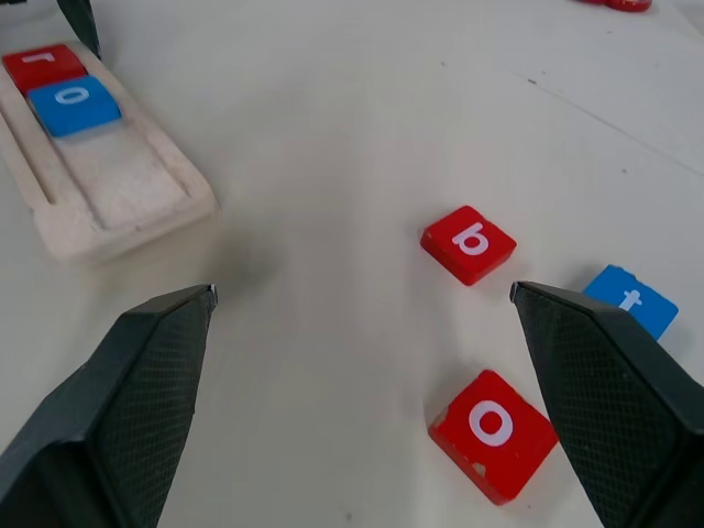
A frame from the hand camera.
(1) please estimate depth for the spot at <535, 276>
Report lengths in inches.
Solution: 7.4 in
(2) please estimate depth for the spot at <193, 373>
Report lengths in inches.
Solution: 3.4 in
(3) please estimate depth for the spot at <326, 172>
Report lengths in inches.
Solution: 8.7 in
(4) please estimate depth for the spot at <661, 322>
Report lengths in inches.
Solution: 6.6 in
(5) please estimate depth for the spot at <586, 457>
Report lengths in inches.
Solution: 2.9 in
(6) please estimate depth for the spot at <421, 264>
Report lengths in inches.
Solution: 7.3 in
